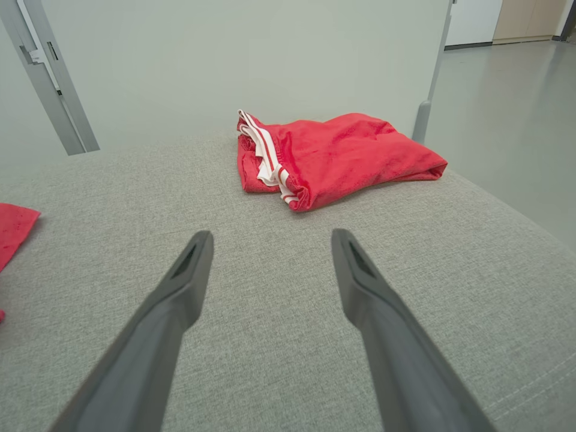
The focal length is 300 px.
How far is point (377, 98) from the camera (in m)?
0.87
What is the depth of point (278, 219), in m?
0.27
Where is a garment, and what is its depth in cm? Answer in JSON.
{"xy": [312, 161], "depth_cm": 30.7}
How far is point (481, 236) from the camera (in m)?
0.26
